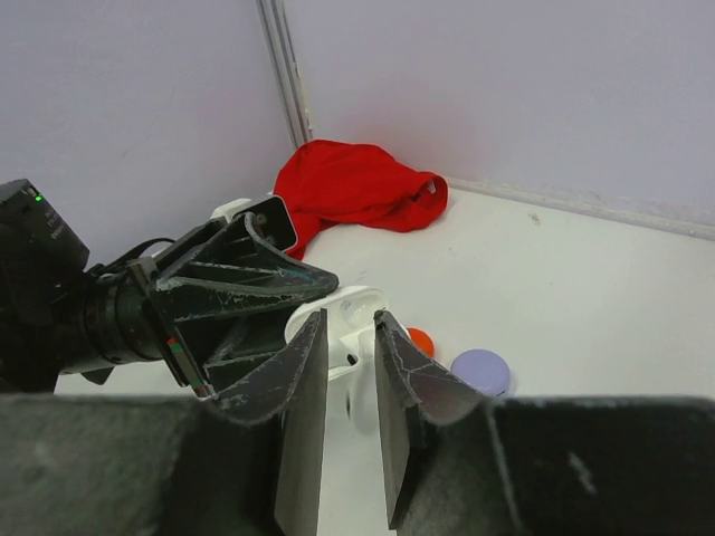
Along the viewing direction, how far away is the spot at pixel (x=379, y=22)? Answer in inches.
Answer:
24.2 inches from the camera.
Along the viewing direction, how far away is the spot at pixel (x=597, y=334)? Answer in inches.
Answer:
15.5 inches from the camera.
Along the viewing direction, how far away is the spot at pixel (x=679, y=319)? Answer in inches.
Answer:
15.4 inches from the camera.
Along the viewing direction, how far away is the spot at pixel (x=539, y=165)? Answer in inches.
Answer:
22.6 inches from the camera.
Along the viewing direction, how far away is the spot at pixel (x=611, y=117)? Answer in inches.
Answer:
19.0 inches from the camera.
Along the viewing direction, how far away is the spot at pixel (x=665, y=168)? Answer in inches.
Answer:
18.6 inches from the camera.
